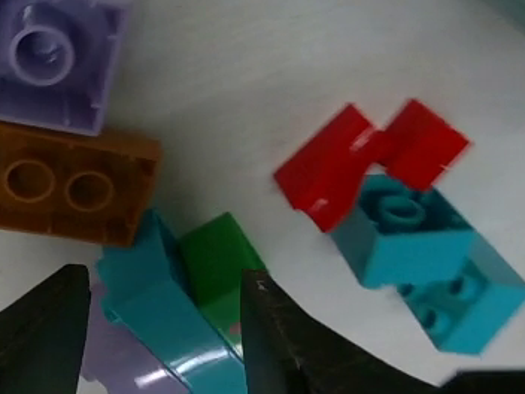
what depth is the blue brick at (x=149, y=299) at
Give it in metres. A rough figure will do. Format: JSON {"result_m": 0.16}
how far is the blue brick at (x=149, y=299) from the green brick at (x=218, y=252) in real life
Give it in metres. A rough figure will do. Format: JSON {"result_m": 0.03}
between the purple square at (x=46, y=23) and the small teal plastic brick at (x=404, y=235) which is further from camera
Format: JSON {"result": "small teal plastic brick"}
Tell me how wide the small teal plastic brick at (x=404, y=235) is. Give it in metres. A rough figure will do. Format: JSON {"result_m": 0.04}
